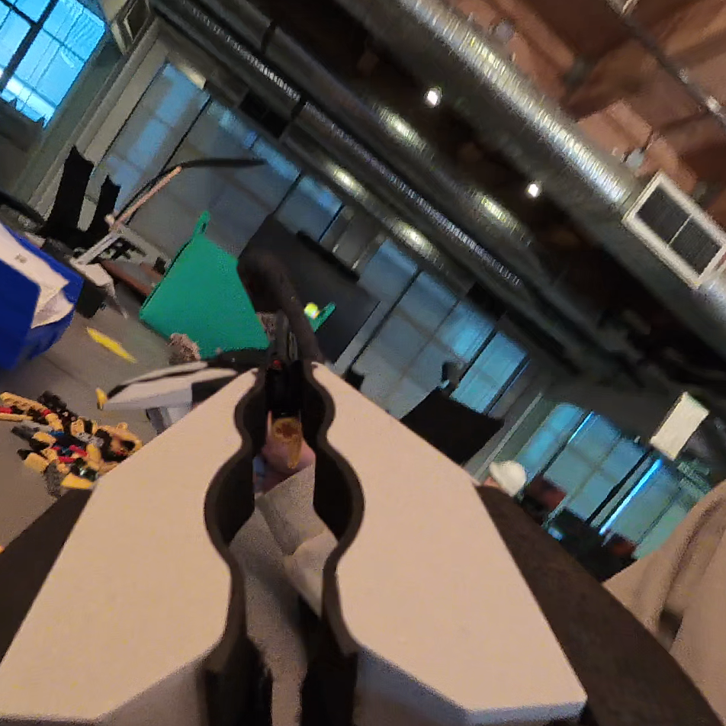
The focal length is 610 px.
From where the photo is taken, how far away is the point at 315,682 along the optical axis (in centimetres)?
39.5

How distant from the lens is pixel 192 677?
0.062m

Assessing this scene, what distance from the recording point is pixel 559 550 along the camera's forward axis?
0.282 ft

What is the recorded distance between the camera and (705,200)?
454.1 centimetres

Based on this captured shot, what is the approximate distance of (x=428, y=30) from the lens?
3645mm

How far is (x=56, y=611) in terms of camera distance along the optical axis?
68 mm

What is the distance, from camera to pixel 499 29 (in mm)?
4152
